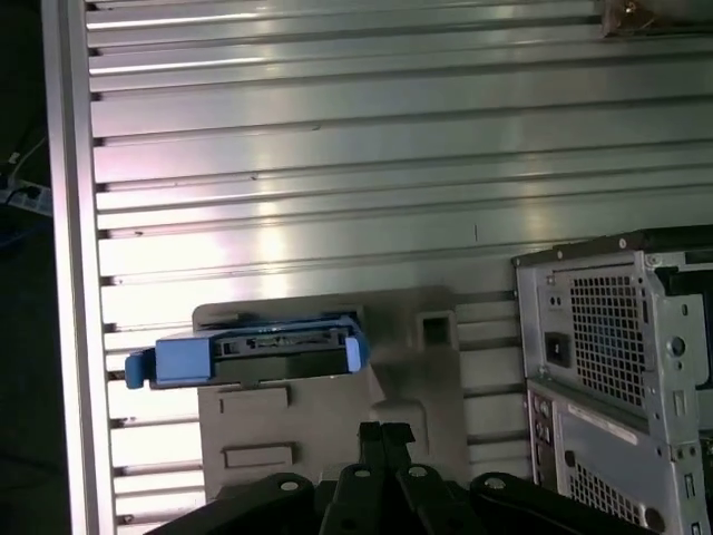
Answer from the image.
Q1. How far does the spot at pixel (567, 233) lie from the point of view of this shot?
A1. Approximately 37.8 centimetres

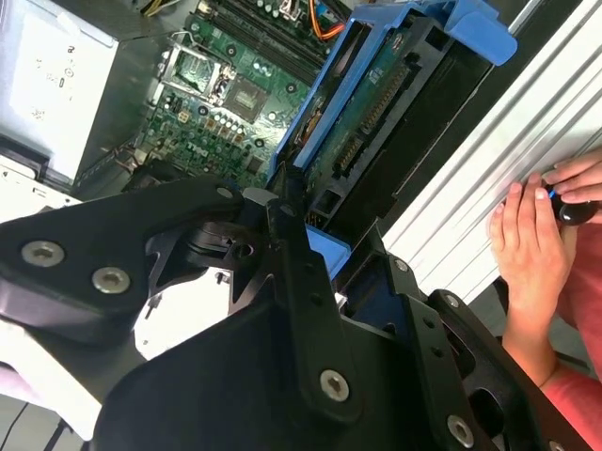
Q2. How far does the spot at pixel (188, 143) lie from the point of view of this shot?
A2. Approximately 45.5 centimetres

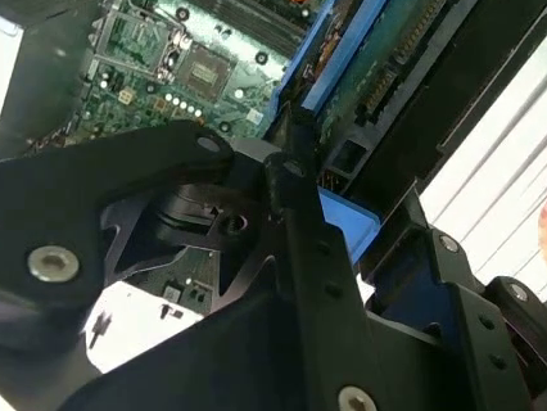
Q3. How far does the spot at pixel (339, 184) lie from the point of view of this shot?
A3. Approximately 13.2 centimetres

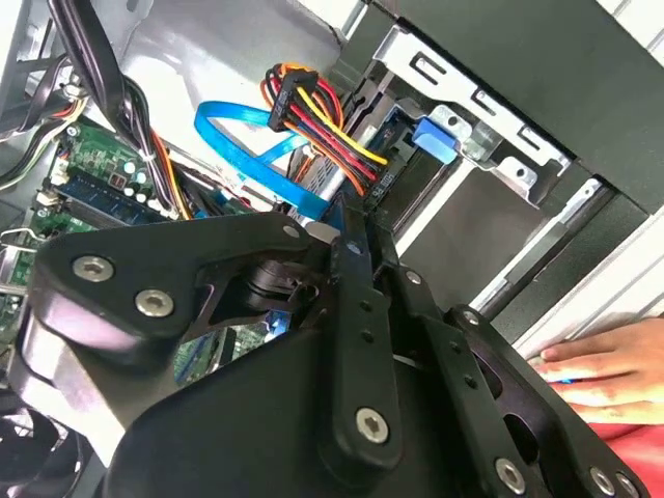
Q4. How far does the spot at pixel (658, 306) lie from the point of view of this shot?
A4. Approximately 40.8 centimetres

